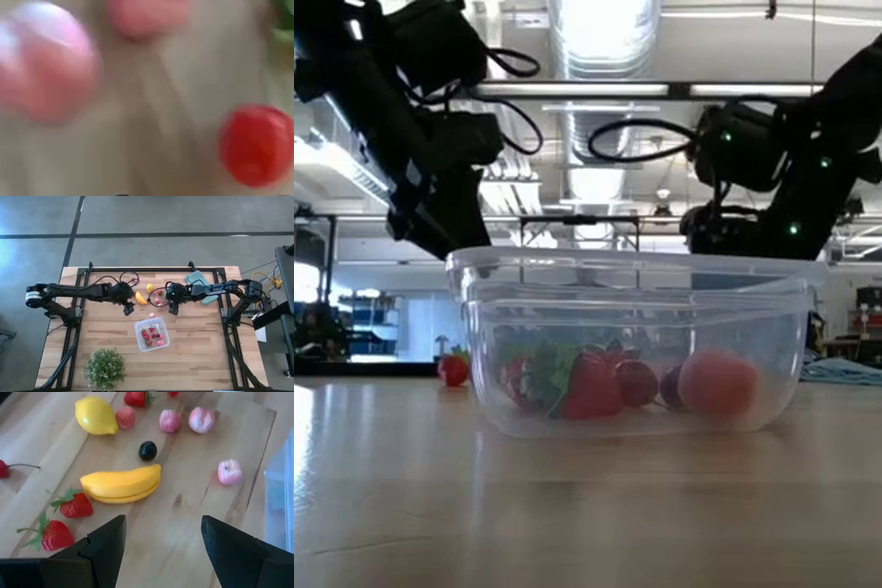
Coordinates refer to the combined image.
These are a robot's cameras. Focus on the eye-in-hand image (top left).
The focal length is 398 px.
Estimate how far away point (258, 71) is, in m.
0.14
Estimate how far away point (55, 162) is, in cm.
12.7
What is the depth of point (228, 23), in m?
0.14
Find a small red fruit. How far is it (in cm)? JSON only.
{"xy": [258, 145], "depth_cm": 11.7}
